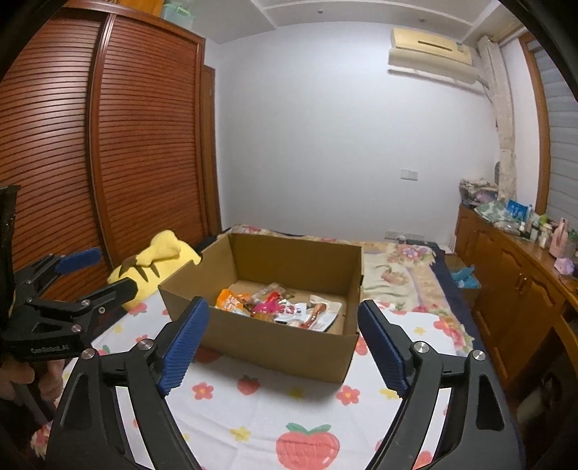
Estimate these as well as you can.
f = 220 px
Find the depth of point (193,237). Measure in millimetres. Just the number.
1259

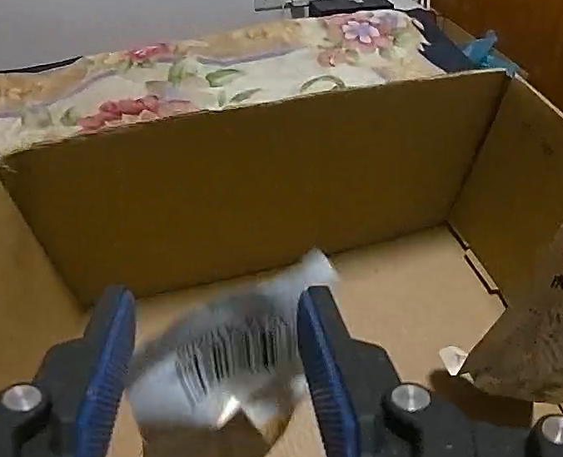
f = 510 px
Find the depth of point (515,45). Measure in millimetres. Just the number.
1554

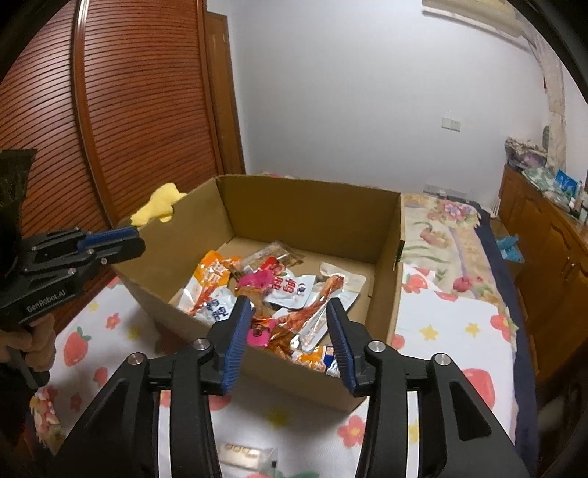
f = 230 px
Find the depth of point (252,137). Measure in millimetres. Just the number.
2030

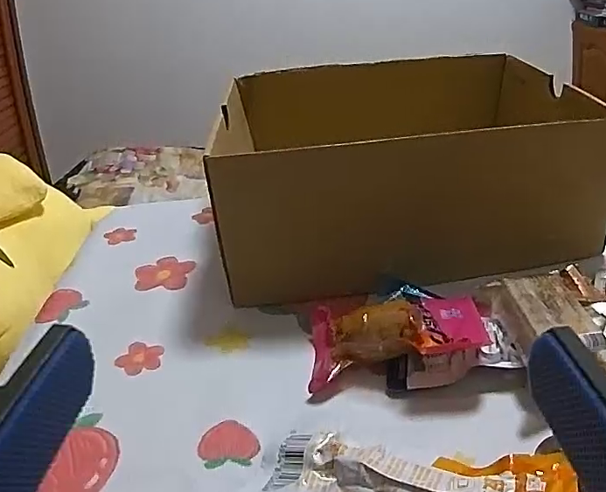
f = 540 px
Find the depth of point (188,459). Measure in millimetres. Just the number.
281

